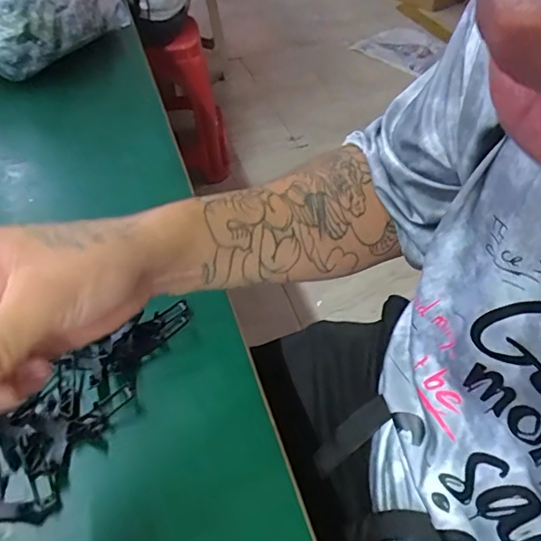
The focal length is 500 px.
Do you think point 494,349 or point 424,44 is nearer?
point 494,349

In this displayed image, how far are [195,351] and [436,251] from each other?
0.735 feet

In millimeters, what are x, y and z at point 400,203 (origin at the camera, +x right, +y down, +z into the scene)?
(96, -50, 372)

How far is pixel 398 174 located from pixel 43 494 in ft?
1.064

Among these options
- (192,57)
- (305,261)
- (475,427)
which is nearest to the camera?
(475,427)

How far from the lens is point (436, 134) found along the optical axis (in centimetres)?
31.5

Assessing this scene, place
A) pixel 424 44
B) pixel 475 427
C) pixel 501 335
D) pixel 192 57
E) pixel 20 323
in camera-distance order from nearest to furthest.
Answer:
pixel 20 323 → pixel 501 335 → pixel 475 427 → pixel 192 57 → pixel 424 44

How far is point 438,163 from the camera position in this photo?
1.075 ft

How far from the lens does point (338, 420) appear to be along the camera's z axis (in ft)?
1.652

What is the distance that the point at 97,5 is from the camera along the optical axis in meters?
0.767

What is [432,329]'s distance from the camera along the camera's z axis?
0.330 metres

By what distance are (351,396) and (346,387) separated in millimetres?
12

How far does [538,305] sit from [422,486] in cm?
15.6

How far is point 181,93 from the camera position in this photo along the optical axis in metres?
1.637

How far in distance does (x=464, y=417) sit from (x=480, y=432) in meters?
0.013

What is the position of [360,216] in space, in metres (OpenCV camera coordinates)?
(0.068, -0.041, 0.377)

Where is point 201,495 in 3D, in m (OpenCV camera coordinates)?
(-0.048, 0.156, 0.350)

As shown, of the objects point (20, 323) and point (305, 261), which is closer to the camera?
point (20, 323)

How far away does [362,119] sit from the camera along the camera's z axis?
2055 mm

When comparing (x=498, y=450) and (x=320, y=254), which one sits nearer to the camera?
(x=498, y=450)

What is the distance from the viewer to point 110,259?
25.4 cm

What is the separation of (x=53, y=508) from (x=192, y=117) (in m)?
1.647

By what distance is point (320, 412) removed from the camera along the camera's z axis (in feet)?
1.698
